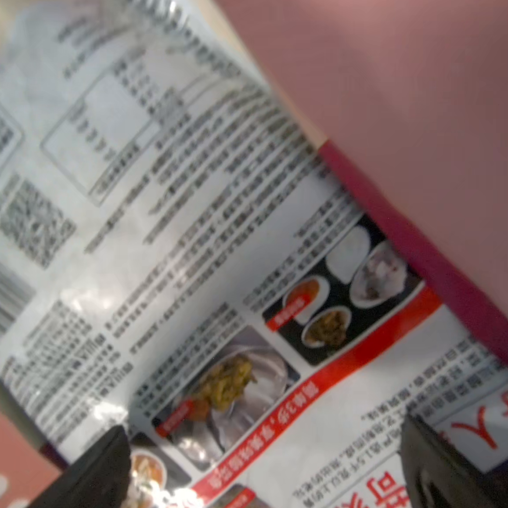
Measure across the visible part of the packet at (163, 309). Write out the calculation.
Physical span ≈ 12.2 cm
Opposite edges: (35, 423), (326, 167)
Span in pixels = √((326 - 35)² + (423 - 167)²) = 388 px
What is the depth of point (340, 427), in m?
0.091
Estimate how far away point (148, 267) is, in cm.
8.3
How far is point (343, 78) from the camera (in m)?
0.086
